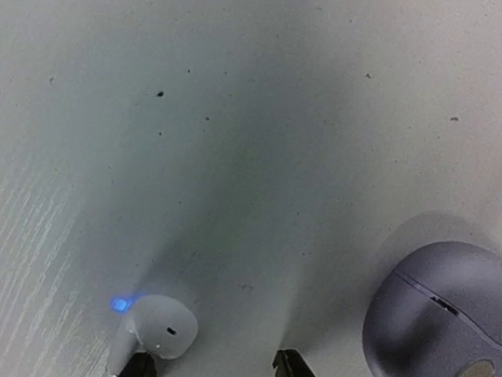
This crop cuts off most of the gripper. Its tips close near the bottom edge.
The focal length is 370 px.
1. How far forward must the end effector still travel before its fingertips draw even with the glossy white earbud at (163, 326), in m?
0.008 m.
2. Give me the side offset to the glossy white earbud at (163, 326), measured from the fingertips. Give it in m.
Left by 0.014 m.
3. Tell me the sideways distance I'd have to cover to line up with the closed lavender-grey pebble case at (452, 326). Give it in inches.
Right by 2.2 in.
